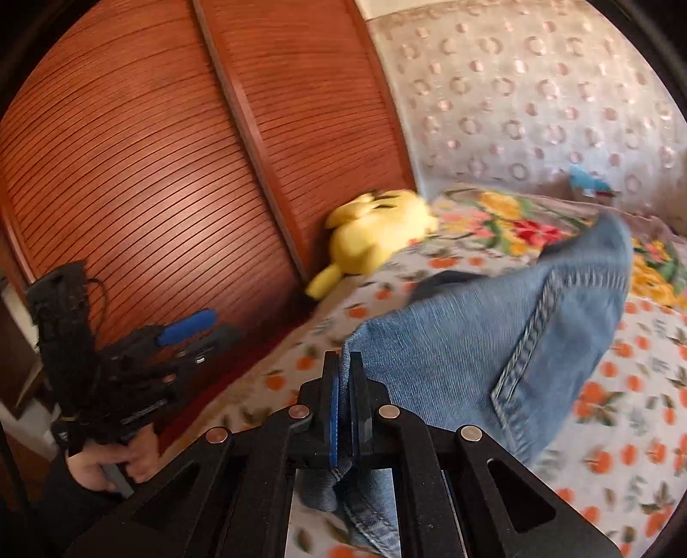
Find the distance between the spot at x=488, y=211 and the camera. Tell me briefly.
About 0.922 metres.
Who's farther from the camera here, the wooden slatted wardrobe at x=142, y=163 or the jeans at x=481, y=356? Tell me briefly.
Looks like the wooden slatted wardrobe.
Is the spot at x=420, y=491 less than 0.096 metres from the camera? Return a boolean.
True
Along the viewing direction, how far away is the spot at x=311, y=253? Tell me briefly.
Depth: 0.796 metres.
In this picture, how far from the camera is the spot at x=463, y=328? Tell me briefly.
It's about 0.150 metres away.
